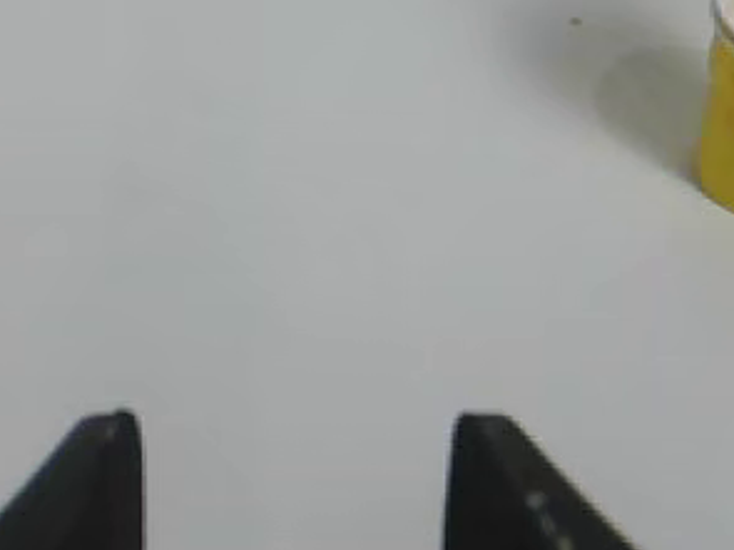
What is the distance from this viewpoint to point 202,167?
1.530ft

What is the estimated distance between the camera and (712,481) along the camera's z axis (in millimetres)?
396

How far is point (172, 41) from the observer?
0.511m

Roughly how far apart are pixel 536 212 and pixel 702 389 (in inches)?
3.46

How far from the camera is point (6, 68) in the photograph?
1.623ft

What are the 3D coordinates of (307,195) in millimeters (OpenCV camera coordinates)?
(-22, -30, 460)

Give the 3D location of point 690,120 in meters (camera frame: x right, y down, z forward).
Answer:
(0.128, -0.062, 0.499)

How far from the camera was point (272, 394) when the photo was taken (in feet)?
1.327

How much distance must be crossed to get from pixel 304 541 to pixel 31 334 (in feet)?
0.390

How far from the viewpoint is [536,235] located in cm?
45.5

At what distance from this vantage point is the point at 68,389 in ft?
1.314

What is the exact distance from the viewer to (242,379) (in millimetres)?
408

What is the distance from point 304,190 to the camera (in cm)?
46.2

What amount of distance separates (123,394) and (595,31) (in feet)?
0.865

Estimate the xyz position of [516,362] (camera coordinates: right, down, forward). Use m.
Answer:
(0.049, 0.029, 0.419)

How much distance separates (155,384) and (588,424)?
0.462ft

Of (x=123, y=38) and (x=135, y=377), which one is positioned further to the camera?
(x=123, y=38)

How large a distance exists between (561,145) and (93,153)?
0.183 meters

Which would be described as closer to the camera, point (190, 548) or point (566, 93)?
point (190, 548)

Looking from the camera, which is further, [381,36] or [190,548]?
[381,36]

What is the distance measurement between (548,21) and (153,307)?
0.734 feet
